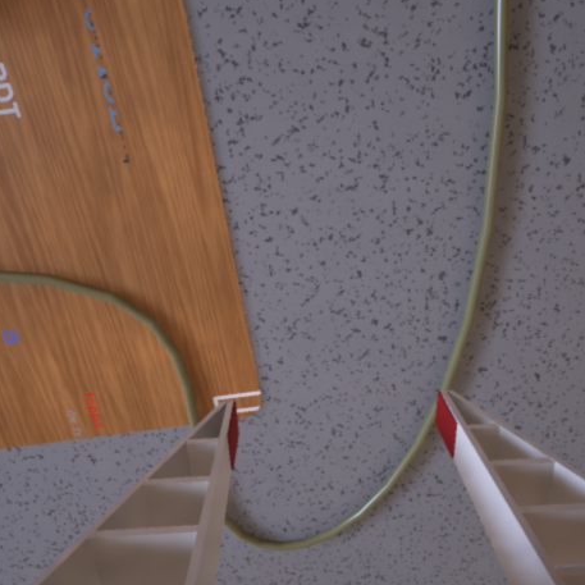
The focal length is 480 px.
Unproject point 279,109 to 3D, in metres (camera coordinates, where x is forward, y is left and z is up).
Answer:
(0.220, 0.006, 0.082)

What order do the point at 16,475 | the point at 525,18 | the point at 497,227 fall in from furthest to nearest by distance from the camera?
the point at 16,475 > the point at 497,227 > the point at 525,18

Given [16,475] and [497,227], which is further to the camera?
[16,475]

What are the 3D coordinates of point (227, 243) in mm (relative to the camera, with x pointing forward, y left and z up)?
(240, 32, 24)

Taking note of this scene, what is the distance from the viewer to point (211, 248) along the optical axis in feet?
0.792

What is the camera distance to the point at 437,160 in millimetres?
227

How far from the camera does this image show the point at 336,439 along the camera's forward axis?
0.282 meters

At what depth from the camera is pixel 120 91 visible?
217 mm

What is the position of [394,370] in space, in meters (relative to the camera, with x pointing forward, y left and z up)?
(0.266, -0.058, -0.044)

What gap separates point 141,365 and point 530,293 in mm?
213

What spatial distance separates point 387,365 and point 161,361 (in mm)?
124

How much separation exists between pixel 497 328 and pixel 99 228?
0.696ft

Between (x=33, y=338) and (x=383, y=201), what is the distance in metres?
0.195

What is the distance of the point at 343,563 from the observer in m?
0.318

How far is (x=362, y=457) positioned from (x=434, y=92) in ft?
0.668

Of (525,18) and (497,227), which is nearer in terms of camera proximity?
(525,18)

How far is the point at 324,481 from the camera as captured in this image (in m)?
0.294

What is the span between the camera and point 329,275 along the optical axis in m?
0.247

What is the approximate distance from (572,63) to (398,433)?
20.7cm

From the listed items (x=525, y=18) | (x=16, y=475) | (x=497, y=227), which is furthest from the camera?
(x=16, y=475)

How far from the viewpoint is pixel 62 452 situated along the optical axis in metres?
0.286

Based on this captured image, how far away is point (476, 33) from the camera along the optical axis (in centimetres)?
20.9
